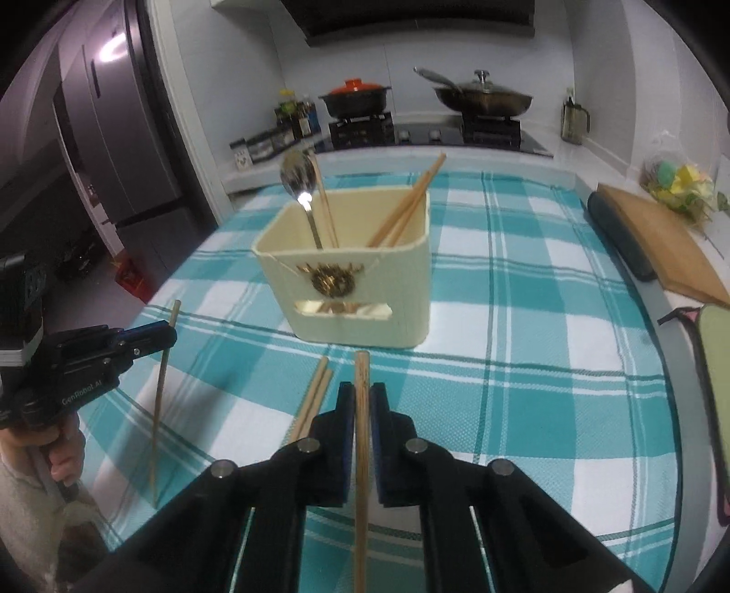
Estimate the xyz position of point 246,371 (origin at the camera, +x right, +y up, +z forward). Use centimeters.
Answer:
(-13.2, -6.6, 30.4)

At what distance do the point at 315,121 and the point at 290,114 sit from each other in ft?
0.427

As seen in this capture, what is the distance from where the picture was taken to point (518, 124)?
59.4cm

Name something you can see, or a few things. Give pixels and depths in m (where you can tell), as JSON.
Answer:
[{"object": "cream utensil holder", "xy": [356, 283], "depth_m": 0.233}, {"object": "metal spoon", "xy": [298, 180], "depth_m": 0.289}, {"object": "wooden cutting board", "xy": [661, 236]}, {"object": "fridge", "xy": [114, 122]}]

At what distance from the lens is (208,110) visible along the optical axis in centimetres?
62.2

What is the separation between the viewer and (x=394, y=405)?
0.821 ft

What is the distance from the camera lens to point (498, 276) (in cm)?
33.8

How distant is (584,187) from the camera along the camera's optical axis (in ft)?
1.363

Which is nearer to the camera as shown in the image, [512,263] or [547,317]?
[547,317]

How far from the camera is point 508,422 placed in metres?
0.214

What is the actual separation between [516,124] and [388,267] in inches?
31.34

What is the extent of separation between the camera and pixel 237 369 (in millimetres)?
308

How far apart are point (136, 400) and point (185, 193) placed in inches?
29.87

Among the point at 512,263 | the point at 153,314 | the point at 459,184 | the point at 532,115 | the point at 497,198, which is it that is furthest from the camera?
the point at 532,115

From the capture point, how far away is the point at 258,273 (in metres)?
0.434

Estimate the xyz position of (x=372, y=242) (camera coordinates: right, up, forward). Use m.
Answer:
(0.014, 0.077, 0.291)

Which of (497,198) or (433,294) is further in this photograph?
(497,198)

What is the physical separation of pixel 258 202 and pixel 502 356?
682 millimetres
